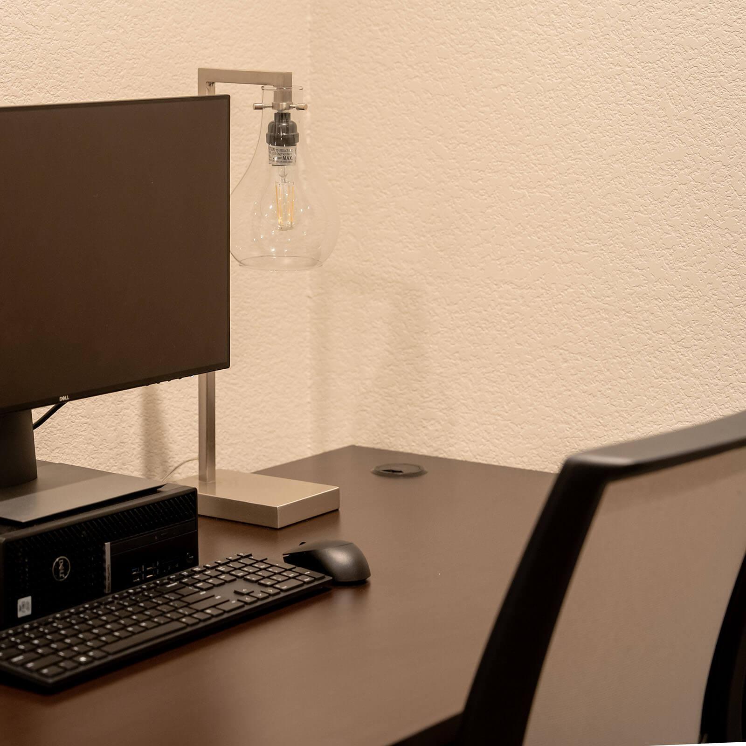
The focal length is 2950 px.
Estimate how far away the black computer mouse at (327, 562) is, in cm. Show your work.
Endpoints: (284, 561), (367, 561)
Actual size ~ 9.9 cm
Apparent size = 367 - 284 = 83 px
Distance = focal length * actual size / apparent size = 2950 * 9.9 / 83 = 351.9 cm
